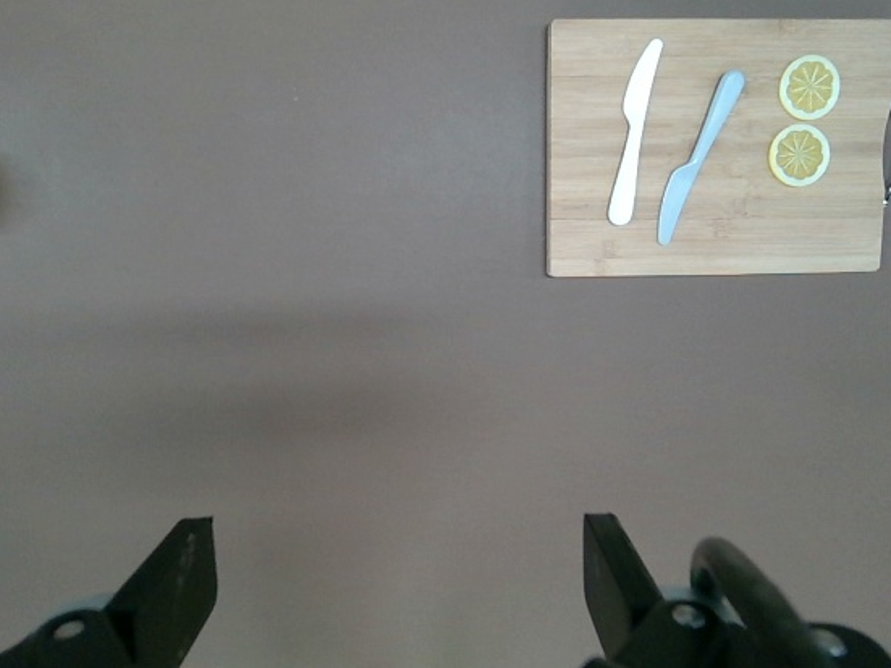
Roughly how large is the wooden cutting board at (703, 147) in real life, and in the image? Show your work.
True span ~ 33.0 cm
Endpoints: (548, 147), (883, 147)
Apparent span = 883 - 548 = 335 px
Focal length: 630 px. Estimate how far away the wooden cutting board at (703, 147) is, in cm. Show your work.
Depth = focal length * true span / apparent span = 630 * 33.0 / 335 = 62.1 cm
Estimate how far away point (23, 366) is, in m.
0.61
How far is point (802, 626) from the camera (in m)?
0.10
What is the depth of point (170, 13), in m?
0.57
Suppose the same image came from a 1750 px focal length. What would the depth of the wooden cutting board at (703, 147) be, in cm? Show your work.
Depth = focal length * true span / apparent span = 1750 * 33.0 / 335 = 172.4 cm
